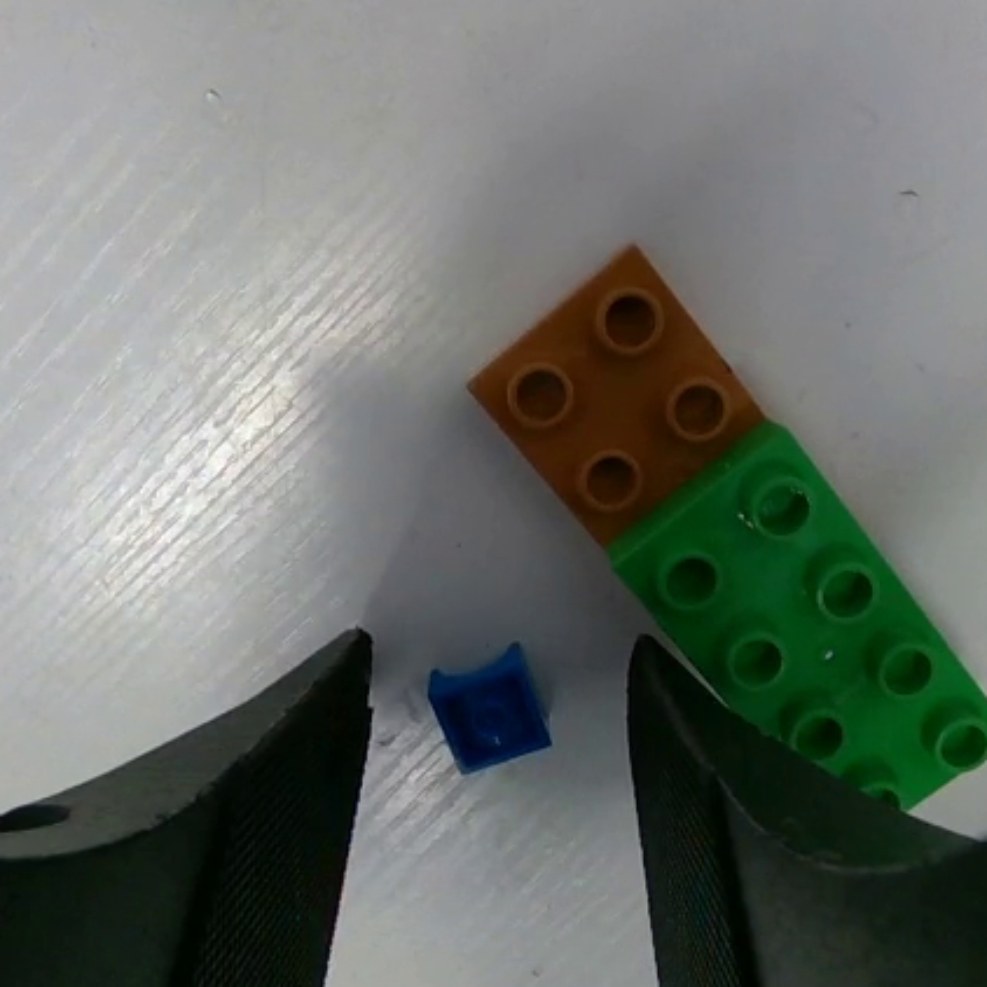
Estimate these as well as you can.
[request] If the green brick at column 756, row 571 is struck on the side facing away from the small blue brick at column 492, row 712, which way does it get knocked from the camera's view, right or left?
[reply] Left
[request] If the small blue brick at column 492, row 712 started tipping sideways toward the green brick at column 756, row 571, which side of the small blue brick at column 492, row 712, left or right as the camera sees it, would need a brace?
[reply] Right
